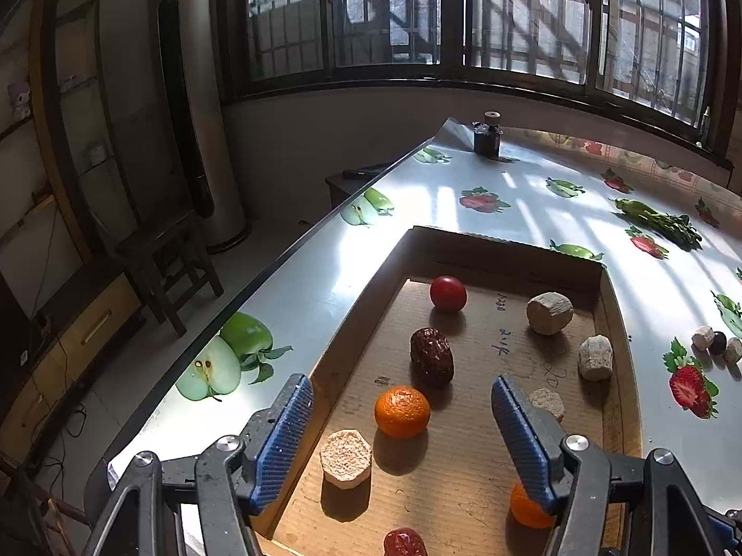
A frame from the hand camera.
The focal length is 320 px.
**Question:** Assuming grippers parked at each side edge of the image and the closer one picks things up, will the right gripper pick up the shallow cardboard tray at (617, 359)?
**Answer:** Yes

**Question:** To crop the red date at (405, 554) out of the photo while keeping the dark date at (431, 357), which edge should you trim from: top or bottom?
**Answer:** Bottom

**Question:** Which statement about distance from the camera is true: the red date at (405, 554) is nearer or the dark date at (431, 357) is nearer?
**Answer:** The red date is nearer

